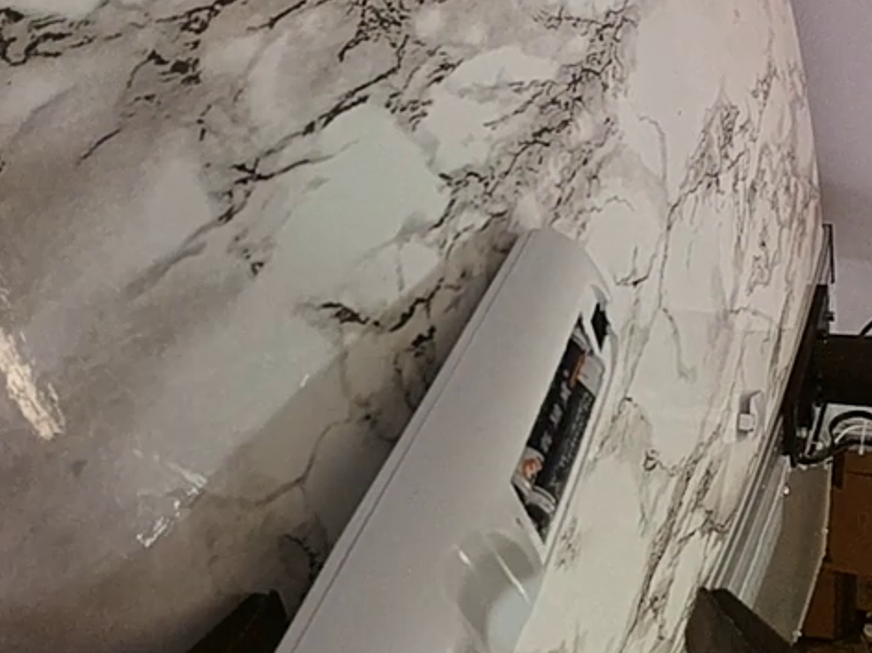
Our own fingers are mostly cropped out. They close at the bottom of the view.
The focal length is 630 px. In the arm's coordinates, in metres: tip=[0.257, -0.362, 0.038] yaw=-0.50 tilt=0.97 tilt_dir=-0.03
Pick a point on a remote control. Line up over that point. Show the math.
Remote control: pixel (452, 531)
Going straight down, the gripper lands at: (360, 577)
Offset right in the picture ≈ -0.003 m
Offset up in the picture ≈ 0.019 m
Picture right, in the arm's axes = (cos(yaw), sin(yaw)) = (cos(-0.50), sin(-0.50)) = (0.878, -0.479)
Picture up, in the arm's axes = (-sin(yaw), cos(yaw)) = (0.479, 0.878)
Move = offset right × picture right + offset up × picture up = -0.003 × (0.878, -0.479) + 0.019 × (0.479, 0.878) = (0.006, 0.018) m
New position = tip + move = (0.257, -0.362) + (0.006, 0.018) = (0.263, -0.344) m
Distance to move = √(0.006² + 0.018²) = 0.019 m
Lined up before moving (within 0.02 m)? 0.019 < 0.02, so yes
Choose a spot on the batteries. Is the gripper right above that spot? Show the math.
Batteries: pixel (560, 428)
Going straight down, the gripper lands at: (360, 577)
Offset right in the picture ≈ 0.031 m
Offset up in the picture ≈ 0.028 m
Picture right, in the arm's axes = (cos(yaw), sin(yaw)) = (cos(-0.50), sin(-0.50)) = (0.878, -0.479)
Picture up, in the arm's axes = (-sin(yaw), cos(yaw)) = (0.479, 0.878)
Move = offset right × picture right + offset up × picture up = 0.031 × (0.878, -0.479) + 0.028 × (0.479, 0.878) = (0.041, 0.010) m
New position = tip + move = (0.257, -0.362) + (0.041, 0.010) = (0.298, -0.352) m
Distance to move = √(0.041² + 0.010²) = 0.042 m
Lined up (within 0.02 m)? 0.042 ≥ 0.02, so no
